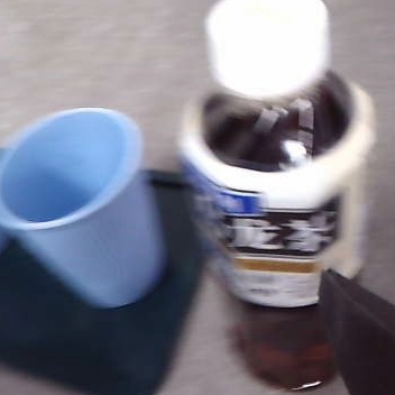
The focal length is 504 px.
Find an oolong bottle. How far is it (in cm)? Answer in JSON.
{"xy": [275, 191], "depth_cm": 15.2}
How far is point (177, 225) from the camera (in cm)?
33.8
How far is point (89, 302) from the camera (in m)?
0.316
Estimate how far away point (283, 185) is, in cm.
15.1
